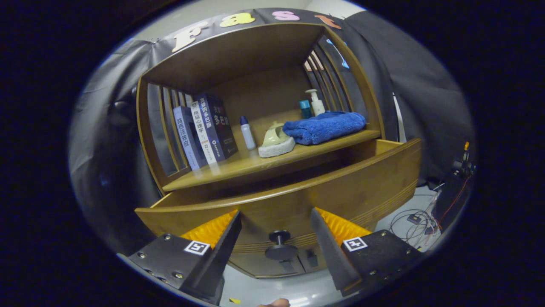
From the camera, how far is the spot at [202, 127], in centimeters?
Somewhere near 40.7 cm.

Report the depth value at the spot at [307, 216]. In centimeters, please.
About 14.8 cm.

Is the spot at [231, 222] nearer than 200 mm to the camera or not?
yep

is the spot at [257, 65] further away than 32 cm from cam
yep

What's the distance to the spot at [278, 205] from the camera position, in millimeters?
144 mm or so.

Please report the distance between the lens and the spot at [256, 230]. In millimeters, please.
The depth is 149 mm.

